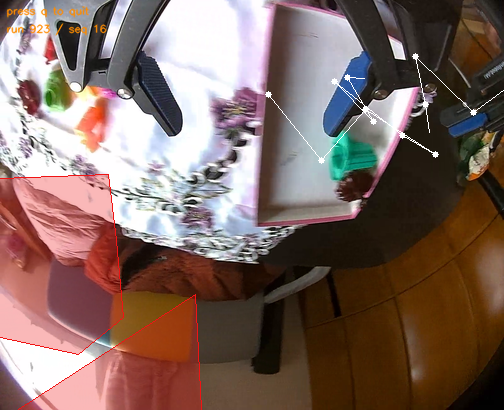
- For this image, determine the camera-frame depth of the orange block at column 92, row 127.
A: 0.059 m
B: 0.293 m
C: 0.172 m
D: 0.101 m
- C: 0.172 m
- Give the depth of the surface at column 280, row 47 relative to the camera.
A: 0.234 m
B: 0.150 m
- B: 0.150 m
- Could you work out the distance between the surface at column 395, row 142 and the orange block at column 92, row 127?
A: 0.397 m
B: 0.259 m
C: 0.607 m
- A: 0.397 m
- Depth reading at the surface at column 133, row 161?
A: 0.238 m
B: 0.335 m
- A: 0.238 m
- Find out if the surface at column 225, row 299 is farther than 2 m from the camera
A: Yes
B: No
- B: No
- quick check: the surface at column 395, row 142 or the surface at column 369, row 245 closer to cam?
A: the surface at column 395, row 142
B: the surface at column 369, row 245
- A: the surface at column 395, row 142
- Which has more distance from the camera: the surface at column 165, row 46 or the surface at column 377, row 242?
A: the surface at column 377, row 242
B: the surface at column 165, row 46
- A: the surface at column 377, row 242
